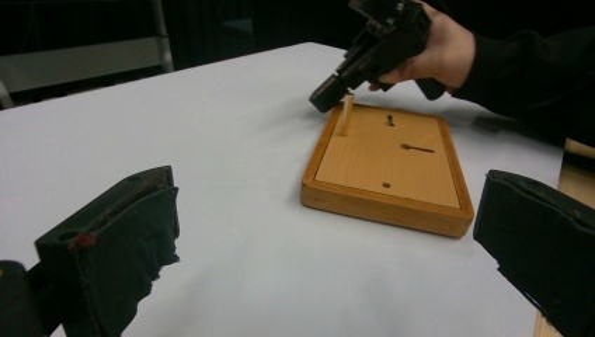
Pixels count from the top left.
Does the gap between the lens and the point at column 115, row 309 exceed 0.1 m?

No.

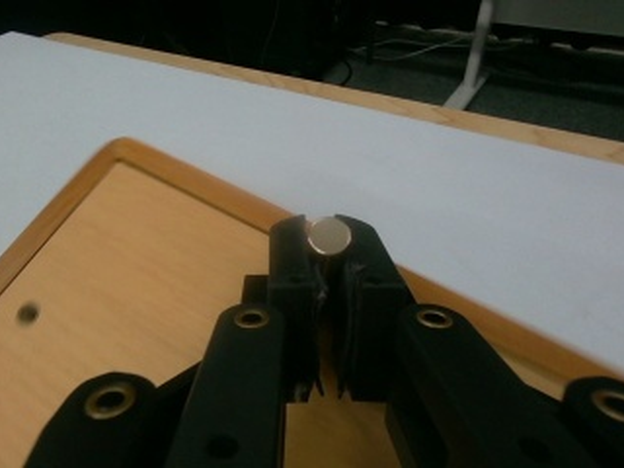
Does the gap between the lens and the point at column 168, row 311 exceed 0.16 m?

Yes.

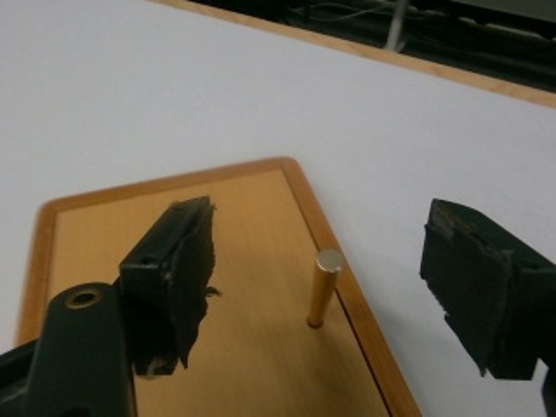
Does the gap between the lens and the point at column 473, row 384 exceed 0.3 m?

No.

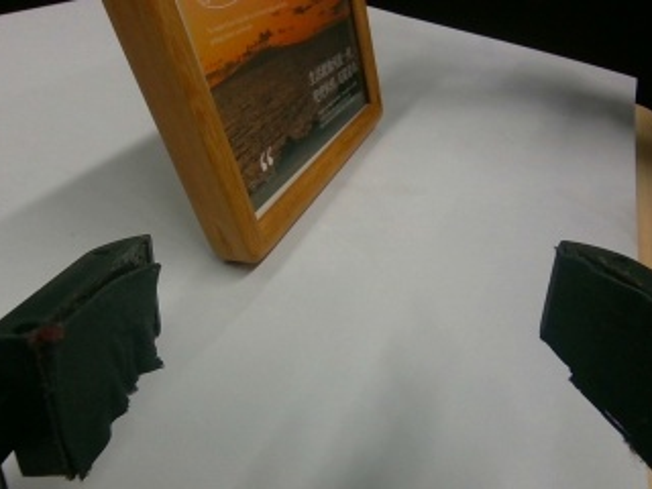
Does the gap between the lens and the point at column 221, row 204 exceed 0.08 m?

Yes.

